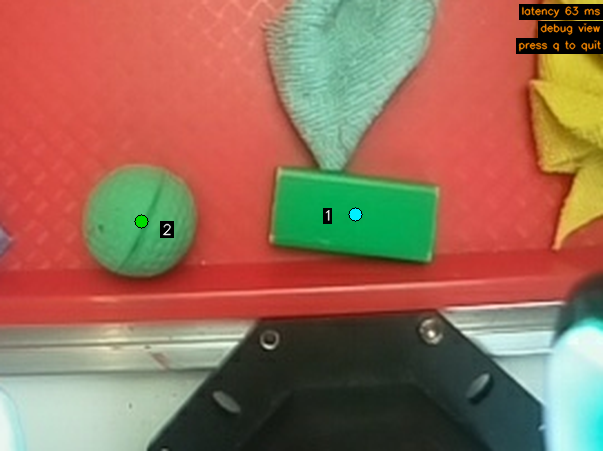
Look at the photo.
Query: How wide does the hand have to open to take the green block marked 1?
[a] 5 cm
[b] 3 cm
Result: b
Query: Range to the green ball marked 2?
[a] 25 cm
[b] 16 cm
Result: a
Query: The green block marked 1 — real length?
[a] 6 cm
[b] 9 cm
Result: a
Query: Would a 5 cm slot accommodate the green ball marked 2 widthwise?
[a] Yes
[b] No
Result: a
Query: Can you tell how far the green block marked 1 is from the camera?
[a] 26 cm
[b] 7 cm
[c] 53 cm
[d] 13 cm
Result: a
